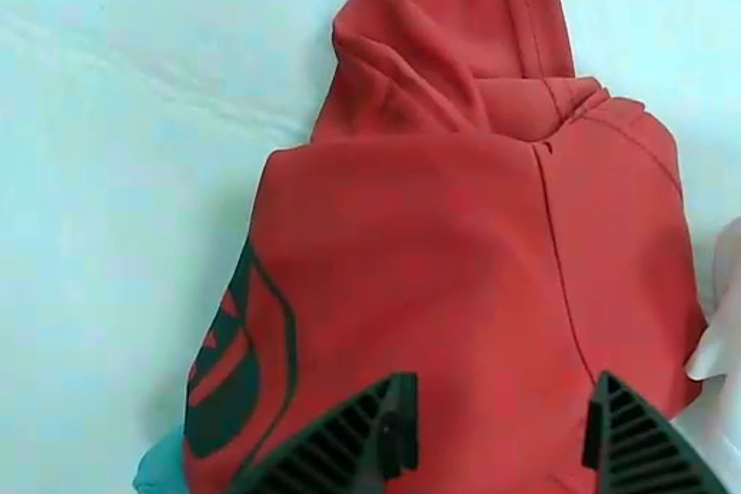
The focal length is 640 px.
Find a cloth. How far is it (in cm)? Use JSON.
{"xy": [472, 229], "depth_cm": 17.7}
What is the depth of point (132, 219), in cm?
26.2
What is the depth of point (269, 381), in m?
0.189
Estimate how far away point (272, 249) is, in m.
0.194
